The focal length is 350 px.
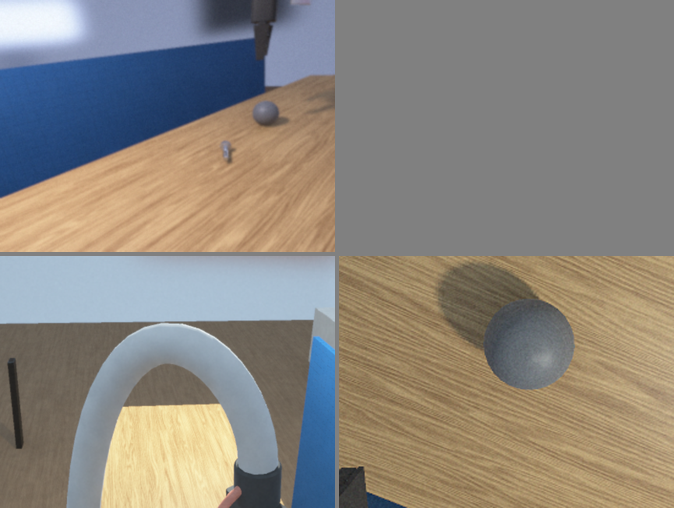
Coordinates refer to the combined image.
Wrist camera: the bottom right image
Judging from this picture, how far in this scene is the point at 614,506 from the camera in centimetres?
34.3

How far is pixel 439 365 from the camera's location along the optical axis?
0.30 meters

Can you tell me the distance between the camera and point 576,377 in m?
0.30

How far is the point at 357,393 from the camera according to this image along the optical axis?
0.32m

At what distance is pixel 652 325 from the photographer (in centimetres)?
27.7

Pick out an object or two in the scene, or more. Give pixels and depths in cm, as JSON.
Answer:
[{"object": "ball", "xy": [529, 344], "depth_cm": 22.2}]

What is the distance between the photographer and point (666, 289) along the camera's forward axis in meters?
0.27
